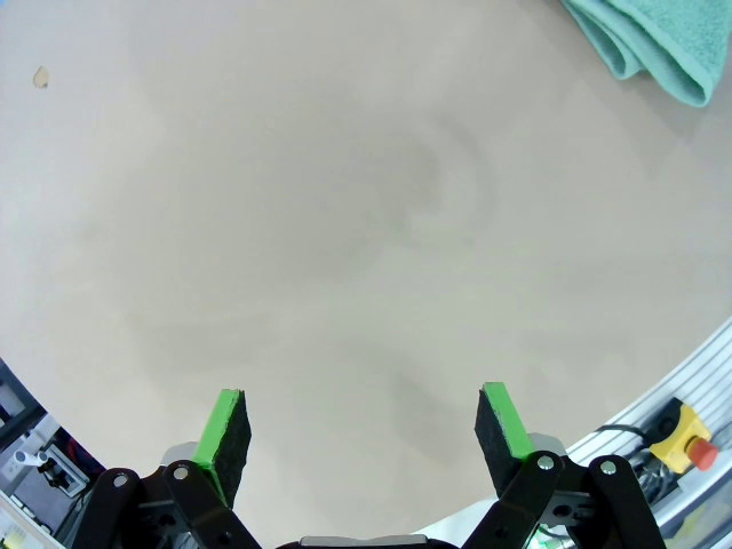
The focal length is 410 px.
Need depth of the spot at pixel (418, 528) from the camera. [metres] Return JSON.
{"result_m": 0.340}
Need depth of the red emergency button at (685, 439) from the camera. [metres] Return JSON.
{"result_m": 0.397}
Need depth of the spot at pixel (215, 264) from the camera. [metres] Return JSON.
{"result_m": 0.255}
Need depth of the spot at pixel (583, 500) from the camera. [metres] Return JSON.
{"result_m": 0.084}
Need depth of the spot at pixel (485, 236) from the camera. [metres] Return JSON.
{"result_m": 0.243}
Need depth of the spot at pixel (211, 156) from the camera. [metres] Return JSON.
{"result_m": 0.231}
